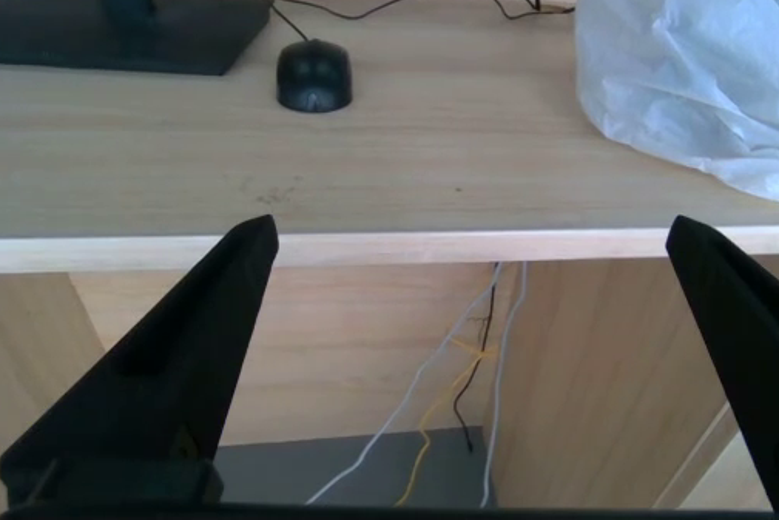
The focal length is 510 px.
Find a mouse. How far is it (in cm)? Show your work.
Pixel: (315, 74)
Edges: (276, 76), (350, 76)
Size in the image = 350 − 276 = 74 px
Real size ≈ 4.8 cm
Depth = focal length × real size ÷ size in the image = 510 × 4.8 ÷ 74 = 33.1 cm
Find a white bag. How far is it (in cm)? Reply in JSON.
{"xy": [748, 73], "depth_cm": 26.3}
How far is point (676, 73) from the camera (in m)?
0.279
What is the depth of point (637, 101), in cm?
30.0
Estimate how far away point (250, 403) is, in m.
1.029
